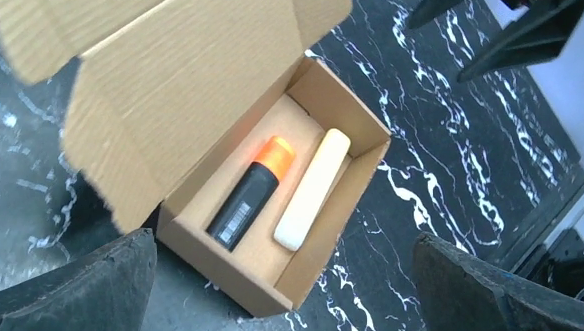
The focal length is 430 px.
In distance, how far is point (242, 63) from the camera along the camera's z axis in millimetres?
288

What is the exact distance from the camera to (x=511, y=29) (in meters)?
0.322

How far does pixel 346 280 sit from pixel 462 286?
25.3cm

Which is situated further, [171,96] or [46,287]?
[171,96]

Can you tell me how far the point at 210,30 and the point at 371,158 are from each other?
175mm

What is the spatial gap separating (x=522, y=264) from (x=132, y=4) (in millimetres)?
472

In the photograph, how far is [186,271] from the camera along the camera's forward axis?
0.289 meters

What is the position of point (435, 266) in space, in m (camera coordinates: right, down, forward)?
(0.042, 0.030, 0.126)

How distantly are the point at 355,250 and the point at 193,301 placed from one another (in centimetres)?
14.8

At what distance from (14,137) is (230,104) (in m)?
0.136

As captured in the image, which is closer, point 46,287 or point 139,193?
point 46,287

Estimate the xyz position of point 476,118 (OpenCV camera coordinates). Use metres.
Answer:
(0.229, -0.058, 0.540)

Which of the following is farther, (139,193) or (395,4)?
(395,4)

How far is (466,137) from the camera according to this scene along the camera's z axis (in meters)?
0.513

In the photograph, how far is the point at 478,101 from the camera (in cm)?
55.6

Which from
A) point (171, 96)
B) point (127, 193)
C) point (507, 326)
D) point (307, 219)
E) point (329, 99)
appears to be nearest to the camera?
point (507, 326)

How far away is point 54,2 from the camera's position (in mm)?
179

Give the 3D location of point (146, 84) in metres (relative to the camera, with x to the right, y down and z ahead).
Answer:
(-0.075, -0.042, 0.226)

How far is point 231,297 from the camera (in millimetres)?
294

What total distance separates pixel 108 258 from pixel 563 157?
26.47 inches

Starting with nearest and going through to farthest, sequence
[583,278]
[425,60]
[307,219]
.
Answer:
[307,219] → [583,278] → [425,60]

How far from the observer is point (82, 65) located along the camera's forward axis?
19.4cm

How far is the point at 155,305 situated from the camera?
0.271 m
